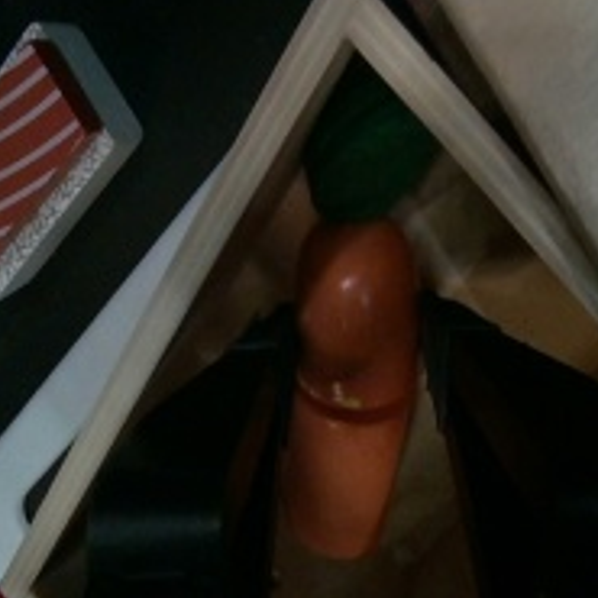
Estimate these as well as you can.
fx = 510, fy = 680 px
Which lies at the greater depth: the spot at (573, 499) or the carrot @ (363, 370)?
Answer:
the carrot @ (363, 370)
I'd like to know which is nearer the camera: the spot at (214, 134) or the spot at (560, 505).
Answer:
the spot at (560, 505)
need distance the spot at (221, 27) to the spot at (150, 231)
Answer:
6.1 cm
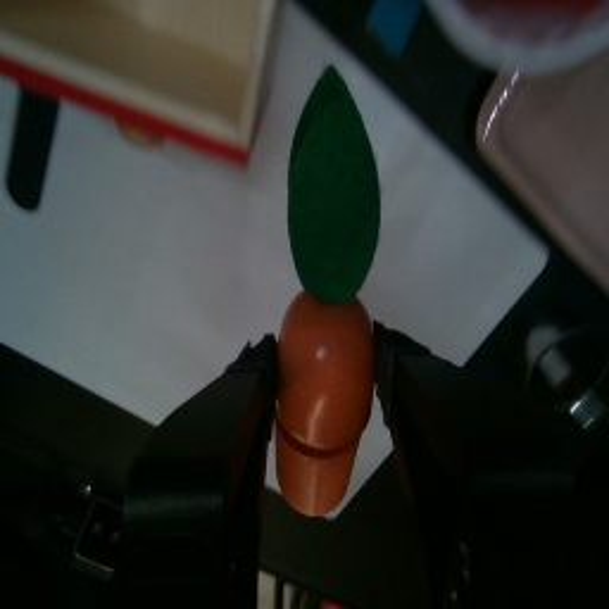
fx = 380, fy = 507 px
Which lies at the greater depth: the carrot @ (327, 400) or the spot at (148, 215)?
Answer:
the spot at (148, 215)
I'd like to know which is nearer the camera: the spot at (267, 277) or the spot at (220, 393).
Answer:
the spot at (220, 393)
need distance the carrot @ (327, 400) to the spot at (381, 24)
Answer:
16.7 cm
